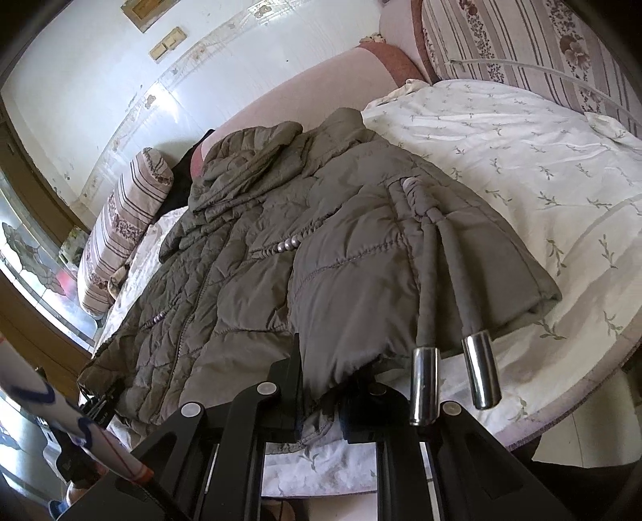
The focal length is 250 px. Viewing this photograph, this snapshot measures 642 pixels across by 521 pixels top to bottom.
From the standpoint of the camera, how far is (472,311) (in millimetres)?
63

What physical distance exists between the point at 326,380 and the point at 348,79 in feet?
2.544

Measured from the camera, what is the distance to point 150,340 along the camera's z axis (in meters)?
0.271

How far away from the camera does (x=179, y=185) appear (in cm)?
80.3

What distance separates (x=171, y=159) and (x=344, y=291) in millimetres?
1203

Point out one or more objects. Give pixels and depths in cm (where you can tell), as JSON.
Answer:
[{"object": "bedsheet", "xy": [521, 160]}, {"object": "jacket", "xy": [280, 260], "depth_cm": 22.0}]

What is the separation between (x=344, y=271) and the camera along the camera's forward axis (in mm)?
102

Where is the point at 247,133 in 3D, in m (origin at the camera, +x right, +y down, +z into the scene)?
(-0.146, -0.296, 0.436)

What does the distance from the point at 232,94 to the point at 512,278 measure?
1104mm

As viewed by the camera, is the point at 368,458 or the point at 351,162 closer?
the point at 368,458

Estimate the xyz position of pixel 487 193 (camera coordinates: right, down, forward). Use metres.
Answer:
(0.152, -0.075, 0.176)

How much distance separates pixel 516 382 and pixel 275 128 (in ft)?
1.622

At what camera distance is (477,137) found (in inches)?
9.44

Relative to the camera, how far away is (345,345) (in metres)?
0.080

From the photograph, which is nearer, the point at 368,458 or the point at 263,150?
the point at 368,458

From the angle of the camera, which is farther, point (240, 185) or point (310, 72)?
point (310, 72)

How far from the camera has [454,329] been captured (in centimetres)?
6.6

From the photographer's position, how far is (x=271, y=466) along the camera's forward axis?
0.126 metres
